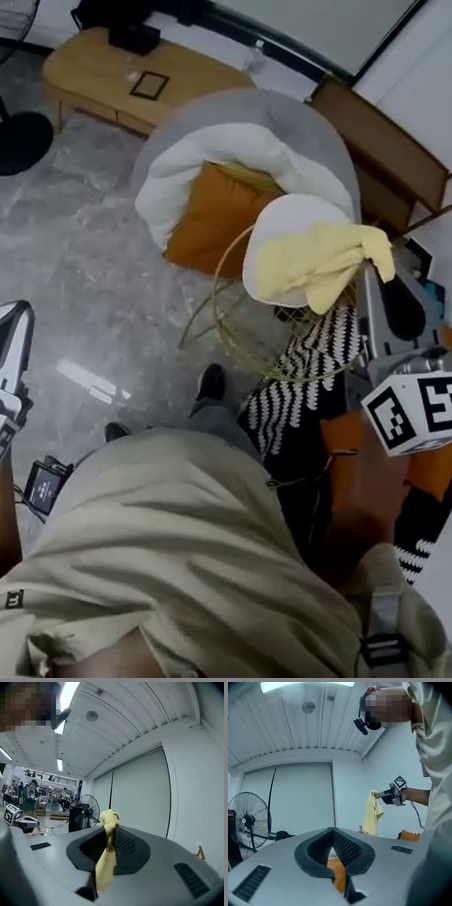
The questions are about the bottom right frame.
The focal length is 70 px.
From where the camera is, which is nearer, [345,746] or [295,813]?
[295,813]

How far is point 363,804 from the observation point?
63.77 inches

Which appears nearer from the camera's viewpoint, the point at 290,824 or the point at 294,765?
the point at 290,824

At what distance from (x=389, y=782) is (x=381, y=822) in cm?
93.8

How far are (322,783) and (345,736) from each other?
1.402 meters

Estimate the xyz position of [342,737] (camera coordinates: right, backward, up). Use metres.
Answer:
(0.097, -1.445, 1.503)

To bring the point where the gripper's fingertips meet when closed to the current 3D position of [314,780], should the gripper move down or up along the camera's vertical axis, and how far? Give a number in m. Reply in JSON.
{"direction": "up", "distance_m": 0.419}

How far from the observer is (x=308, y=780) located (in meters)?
1.579

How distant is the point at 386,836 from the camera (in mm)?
1266

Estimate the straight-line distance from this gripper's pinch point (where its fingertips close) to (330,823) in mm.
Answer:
1546

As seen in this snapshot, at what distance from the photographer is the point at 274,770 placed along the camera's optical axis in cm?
137.7

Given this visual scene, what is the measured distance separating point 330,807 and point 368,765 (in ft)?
5.441

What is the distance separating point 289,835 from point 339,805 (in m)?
1.416

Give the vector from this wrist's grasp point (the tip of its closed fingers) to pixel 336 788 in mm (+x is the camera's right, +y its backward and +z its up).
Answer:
(-69, -1440, 172)

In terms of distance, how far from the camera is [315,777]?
1650 millimetres

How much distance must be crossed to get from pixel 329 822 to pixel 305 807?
0.677 m

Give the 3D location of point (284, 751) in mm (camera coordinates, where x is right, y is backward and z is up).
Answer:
(-1662, -1376, 1335)

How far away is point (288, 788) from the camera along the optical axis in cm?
140.9

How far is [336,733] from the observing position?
52.25 inches

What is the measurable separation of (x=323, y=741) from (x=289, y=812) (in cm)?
212.8

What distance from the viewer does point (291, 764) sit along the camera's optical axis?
154.6 cm

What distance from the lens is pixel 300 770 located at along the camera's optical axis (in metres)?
1.581

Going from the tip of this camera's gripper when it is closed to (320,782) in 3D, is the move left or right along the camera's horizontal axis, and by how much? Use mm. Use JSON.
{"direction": "left", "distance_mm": 506}

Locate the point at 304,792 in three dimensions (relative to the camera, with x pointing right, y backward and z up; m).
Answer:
(-0.887, -1.498, 0.038)
